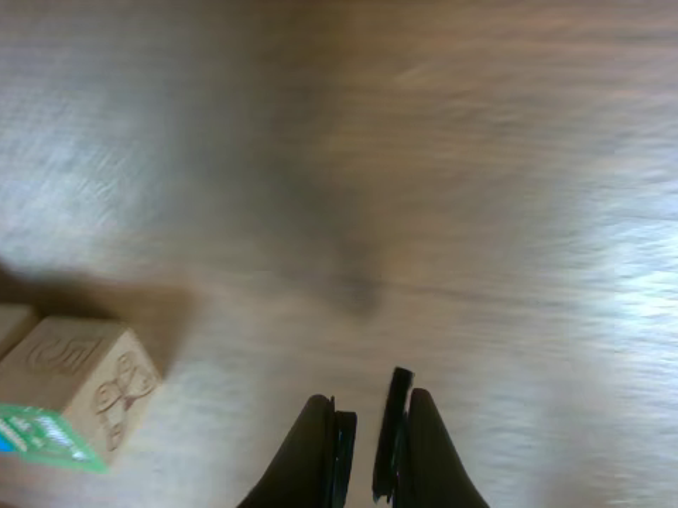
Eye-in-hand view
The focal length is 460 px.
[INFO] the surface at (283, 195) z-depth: 9 cm.
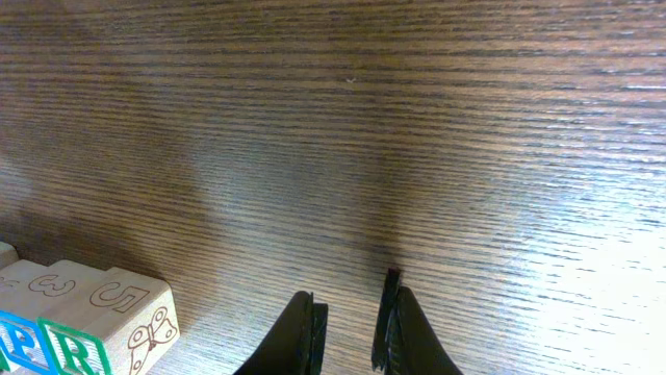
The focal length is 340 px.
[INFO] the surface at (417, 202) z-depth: 9 cm.
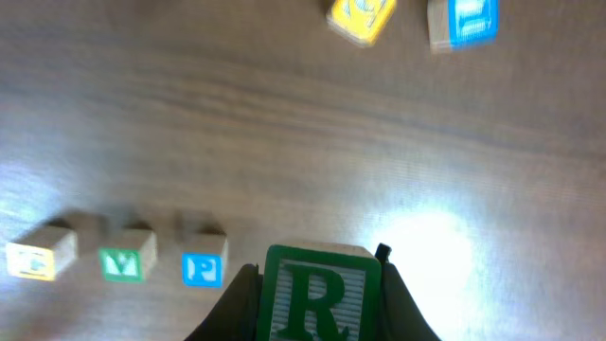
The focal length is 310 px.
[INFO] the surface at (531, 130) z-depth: 25 cm.
